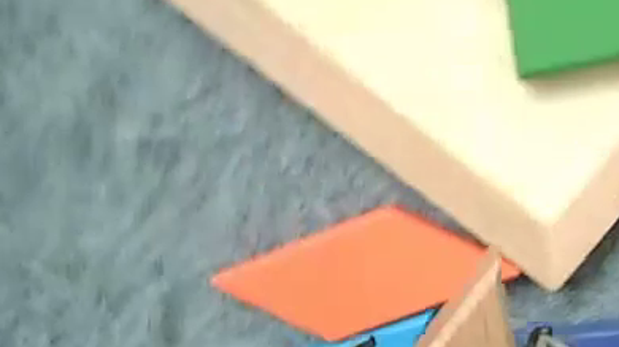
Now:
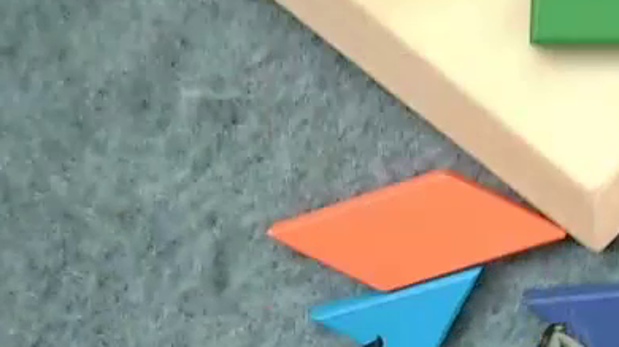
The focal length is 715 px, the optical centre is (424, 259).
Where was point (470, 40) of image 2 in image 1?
[408, 72]
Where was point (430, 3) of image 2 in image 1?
[365, 37]
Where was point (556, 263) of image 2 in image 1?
[513, 306]
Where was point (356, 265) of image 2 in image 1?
[302, 312]
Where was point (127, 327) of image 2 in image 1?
out of view
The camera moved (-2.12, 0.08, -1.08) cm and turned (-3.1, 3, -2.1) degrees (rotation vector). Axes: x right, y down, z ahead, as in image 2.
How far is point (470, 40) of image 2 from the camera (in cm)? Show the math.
Same point in image 1: (408, 72)
Lens distortion: small
Corrected for the turn = (408, 72) rotated by (3.1, -3, 2.1) degrees = (378, 28)
Shift in x = 378 − 470 = -92 px
Pixels from centre = 378 − 424 = -46 px
Depth = (focal length × move right − pixels from centre × move ahead) ÷ shift = (715 × (-2.12) − (-46) × (-1.08)) ÷ (-92) = (-1515.8 − 49.68) ÷ (-92) = -1565.48 ÷ (-92) = 17.0 cm
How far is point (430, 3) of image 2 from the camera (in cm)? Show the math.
Same point in image 1: (365, 37)
Lens distortion: small
Corrected for the turn = (365, 37) rotated by (3.1, -3, 2.1) degrees = (335, -10)
Shift in x = 335 − 430 = -95 px
Pixels from centre = 335 − 424 = -89 px
Depth = (focal length × move right − pixels from centre × move ahead) ÷ shift = (715 × (-2.12) − (-89) × (-1.08)) ÷ (-95) = (-1515.8 − 96.12) ÷ (-95) = -1611.92 ÷ (-95) = 17.0 cm
